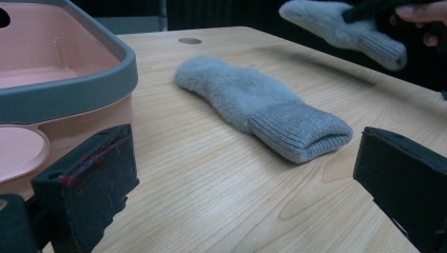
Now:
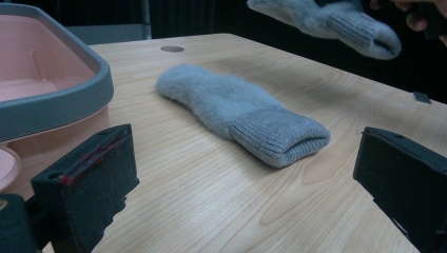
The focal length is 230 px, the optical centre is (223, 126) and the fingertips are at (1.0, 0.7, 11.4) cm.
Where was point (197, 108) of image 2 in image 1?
[216, 100]
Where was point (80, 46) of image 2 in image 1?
[107, 35]
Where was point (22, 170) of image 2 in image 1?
[50, 152]
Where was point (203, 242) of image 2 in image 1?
[222, 234]
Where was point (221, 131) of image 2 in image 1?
[240, 124]
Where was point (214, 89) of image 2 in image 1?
[233, 81]
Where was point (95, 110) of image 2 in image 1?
[119, 97]
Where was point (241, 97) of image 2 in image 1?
[261, 90]
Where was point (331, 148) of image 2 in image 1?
[353, 145]
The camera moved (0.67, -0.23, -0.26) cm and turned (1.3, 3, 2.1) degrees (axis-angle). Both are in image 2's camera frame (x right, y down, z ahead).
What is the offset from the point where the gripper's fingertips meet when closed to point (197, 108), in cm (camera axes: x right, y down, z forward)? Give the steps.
Match in image 1: (216, 100)
Lens distortion: small
With the camera's turn undone = (216, 100) rotated by (-1.3, -3, -2.1) degrees = (203, 106)
Parallax in x = 203 - 197 = 6 px, too small to triangulate
Estimated depth ~ 25.6 cm
Right of the camera = (x - centre x) * depth / focal length = (197 - 223) * 25.6 / 230 = -2.9 cm
Down from the camera = (y - centre y) * depth / focal length = (108 - 126) * 25.6 / 230 = -2.0 cm
Offset = (right, down, depth) - fingertips = (-2.9, -2.0, 25.6) - (1.0, 0.7, 11.4) = (-3.9, -2.7, 14.2) cm
Between the fingers? no
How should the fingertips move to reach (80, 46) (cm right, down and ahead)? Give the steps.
Match in image 1: (107, 35)
Lens distortion: small
With the camera's turn undone = (107, 35) rotated by (-1.3, -3, -2.1) degrees = (89, 43)
Parallax in x = 89 - 80 = 9 px, too small to triangulate
Estimated depth ~ 15.7 cm
Right of the camera = (x - centre x) * depth / focal length = (80 - 223) * 15.7 / 230 = -9.8 cm
Down from the camera = (y - centre y) * depth / focal length = (46 - 126) * 15.7 / 230 = -5.5 cm
Offset = (right, down, depth) - fingertips = (-9.8, -5.5, 15.7) - (1.0, 0.7, 11.4) = (-10.8, -6.2, 4.3) cm
Between the fingers? no
